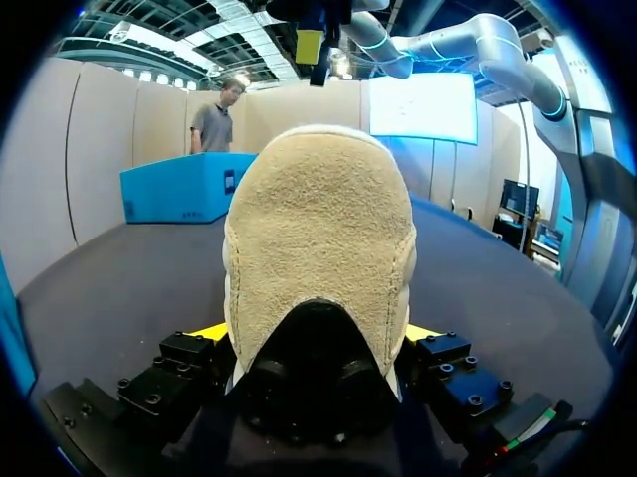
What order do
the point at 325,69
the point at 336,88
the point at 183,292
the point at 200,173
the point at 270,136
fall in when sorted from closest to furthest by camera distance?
the point at 183,292 → the point at 325,69 → the point at 200,173 → the point at 336,88 → the point at 270,136

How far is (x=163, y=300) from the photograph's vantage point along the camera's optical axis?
156 millimetres

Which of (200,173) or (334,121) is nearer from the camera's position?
(200,173)

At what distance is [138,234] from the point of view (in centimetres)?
31.9

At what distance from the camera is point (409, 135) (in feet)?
5.108

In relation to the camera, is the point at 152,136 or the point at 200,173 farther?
the point at 152,136

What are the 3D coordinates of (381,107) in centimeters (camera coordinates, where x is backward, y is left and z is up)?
(-164.3, -62.4, 130.3)

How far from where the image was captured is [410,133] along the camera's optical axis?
5.061 ft

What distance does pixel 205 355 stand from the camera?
2.55 inches

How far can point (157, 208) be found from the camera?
37.2 centimetres

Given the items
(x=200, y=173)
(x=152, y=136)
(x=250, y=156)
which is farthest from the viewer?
(x=152, y=136)

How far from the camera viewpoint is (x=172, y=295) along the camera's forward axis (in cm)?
16.6

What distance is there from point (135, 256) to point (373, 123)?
211.7 centimetres

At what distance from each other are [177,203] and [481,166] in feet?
8.483

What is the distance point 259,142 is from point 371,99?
145.0cm

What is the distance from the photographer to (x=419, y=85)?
129.1 cm

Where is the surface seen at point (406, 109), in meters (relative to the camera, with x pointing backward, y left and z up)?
(-1.481, -0.805, 1.200)

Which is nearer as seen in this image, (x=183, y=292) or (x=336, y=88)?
(x=183, y=292)

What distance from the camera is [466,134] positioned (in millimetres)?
1188

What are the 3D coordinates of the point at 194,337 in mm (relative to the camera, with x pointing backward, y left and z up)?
(-72, 52, -40)

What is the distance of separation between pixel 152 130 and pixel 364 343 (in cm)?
247.9

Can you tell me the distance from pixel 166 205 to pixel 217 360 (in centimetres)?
43.1

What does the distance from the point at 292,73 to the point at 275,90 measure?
239.8cm
